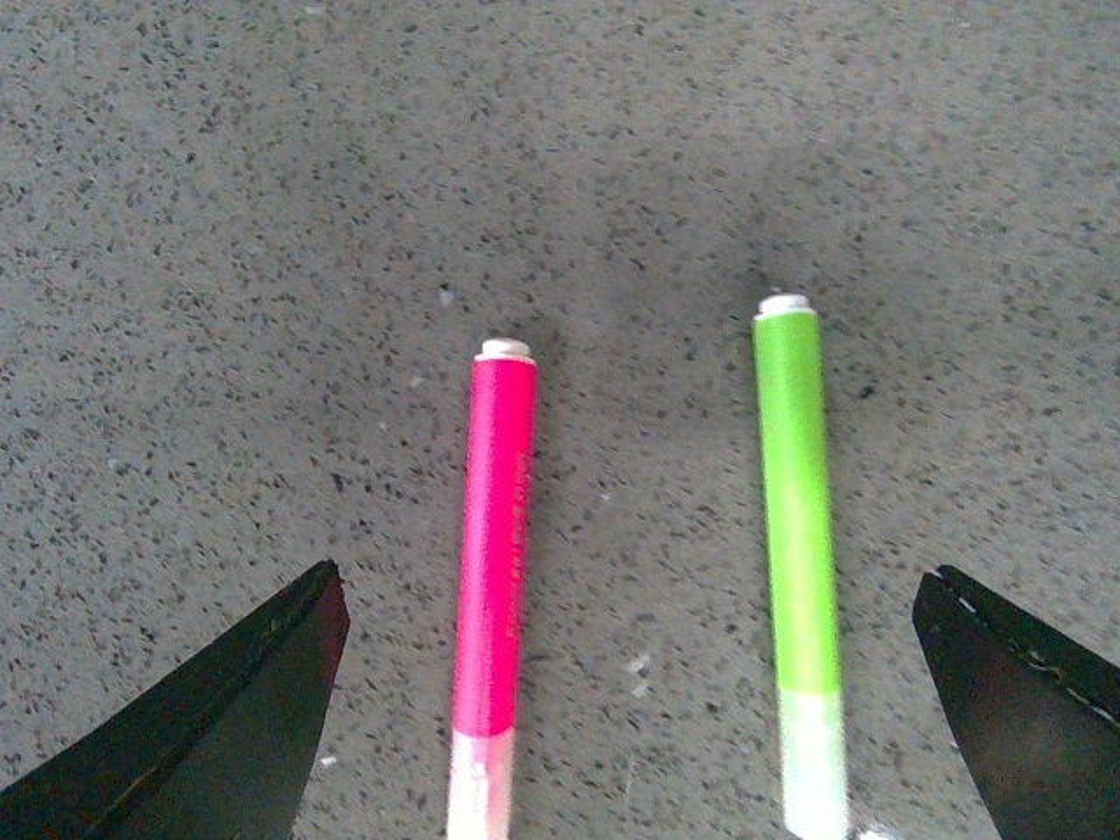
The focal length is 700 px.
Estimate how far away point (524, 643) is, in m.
0.176
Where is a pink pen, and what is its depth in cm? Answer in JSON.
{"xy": [503, 384], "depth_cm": 16.9}
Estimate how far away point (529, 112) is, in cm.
18.8
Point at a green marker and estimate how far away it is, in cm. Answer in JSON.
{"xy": [788, 331], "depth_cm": 16.7}
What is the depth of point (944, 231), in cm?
18.0
